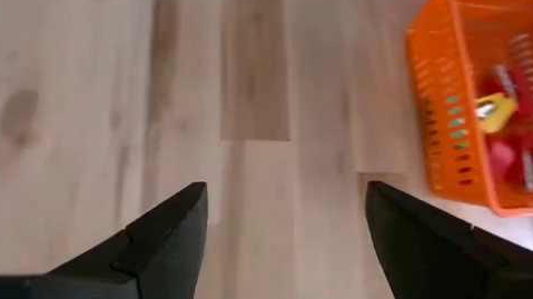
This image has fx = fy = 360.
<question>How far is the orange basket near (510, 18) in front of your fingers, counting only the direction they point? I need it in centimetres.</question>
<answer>Approximately 18.9 cm</answer>
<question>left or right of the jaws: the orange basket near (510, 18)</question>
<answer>Right</answer>
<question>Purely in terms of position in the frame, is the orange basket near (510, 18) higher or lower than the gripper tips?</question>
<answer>Higher</answer>
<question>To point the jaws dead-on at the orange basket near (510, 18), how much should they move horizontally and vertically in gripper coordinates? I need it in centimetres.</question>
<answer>Right: 18.0 cm, up: 4.2 cm</answer>
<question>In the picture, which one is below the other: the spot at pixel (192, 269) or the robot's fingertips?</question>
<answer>The spot at pixel (192, 269)</answer>
